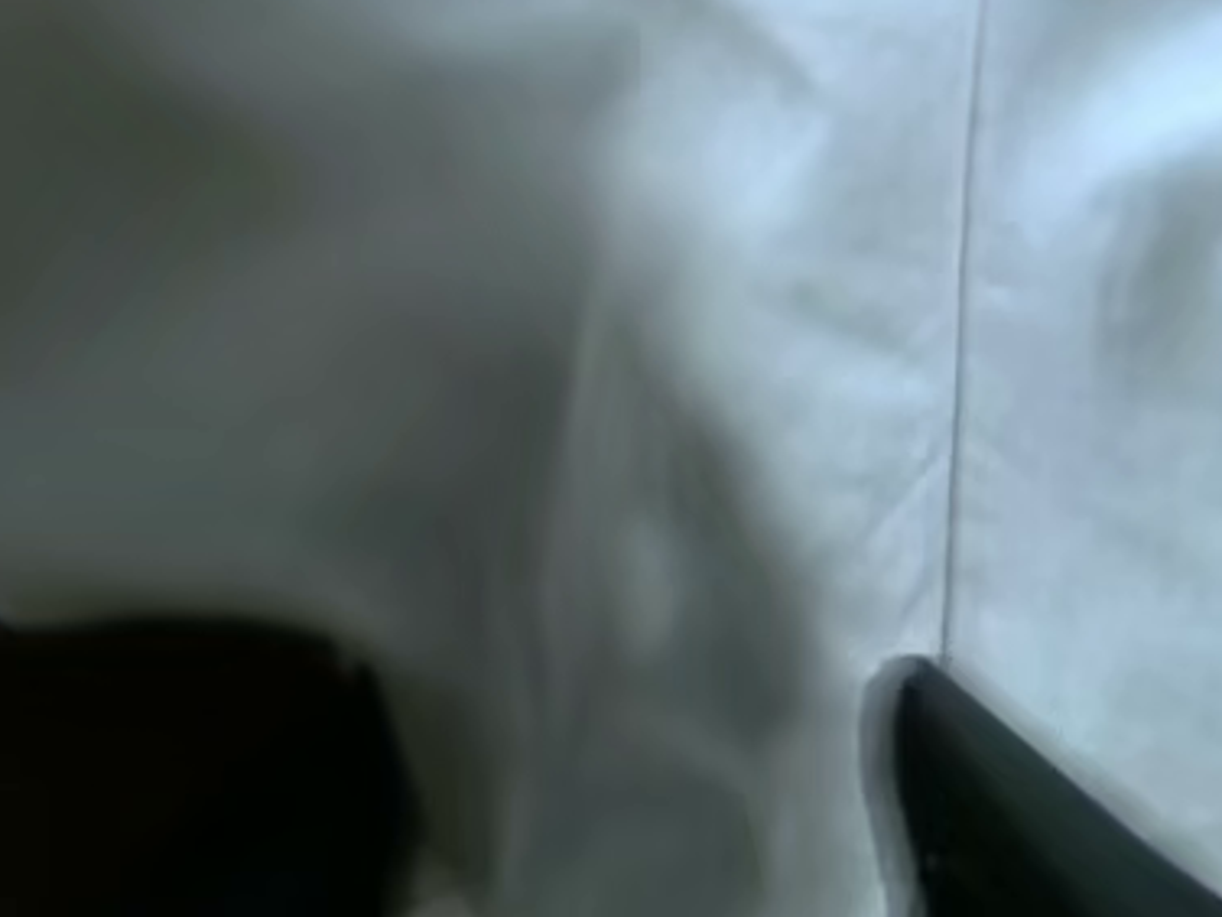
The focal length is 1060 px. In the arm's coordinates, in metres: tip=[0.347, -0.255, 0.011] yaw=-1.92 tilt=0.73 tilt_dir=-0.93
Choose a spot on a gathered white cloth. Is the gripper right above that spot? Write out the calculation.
Gathered white cloth: pixel (651, 229)
Going straight down, the gripper lands at: (573, 684)
Offset right in the picture ≈ 0.008 m
Offset up in the picture ≈ 0.050 m
Picture right, in the arm's axes = (cos(yaw), sin(yaw)) = (cos(-1.92), sin(-1.92)) = (-0.342, -0.940)
Picture up, in the arm's axes = (-sin(yaw), cos(yaw)) = (0.940, -0.342)
Move = offset right × picture right + offset up × picture up = 0.008 × (-0.342, -0.940) + 0.050 × (0.940, -0.342) = (0.044, -0.025) m
Target = tip + move = (0.347, -0.255) + (0.044, -0.025) = (0.391, -0.280) m
Length of the move = √(0.044² + (-0.025)²) = 0.051 m
Lined up (within 0.02 m)? 0.051 ≥ 0.02, so no
